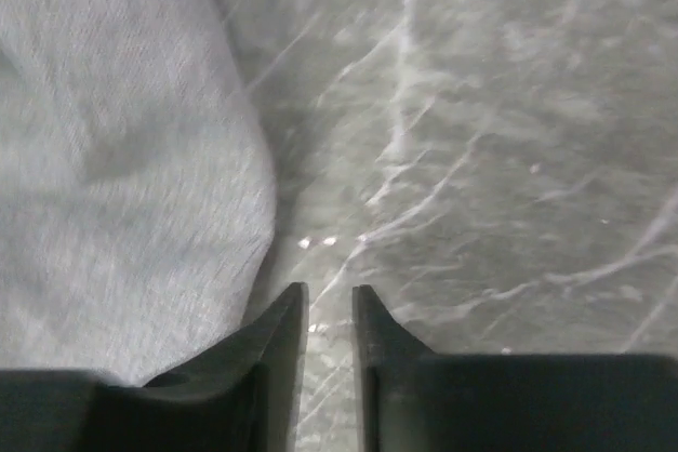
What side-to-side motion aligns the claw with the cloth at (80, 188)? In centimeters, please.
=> 10.8 cm to the left
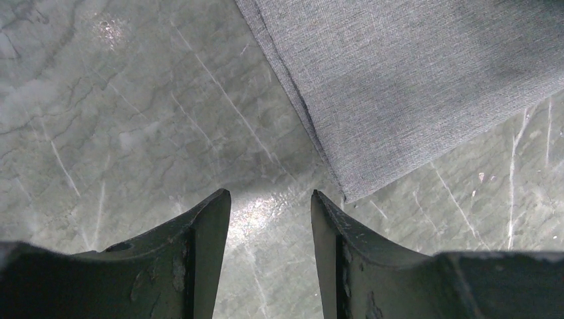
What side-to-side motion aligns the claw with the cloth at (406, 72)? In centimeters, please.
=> 8.0 cm to the right
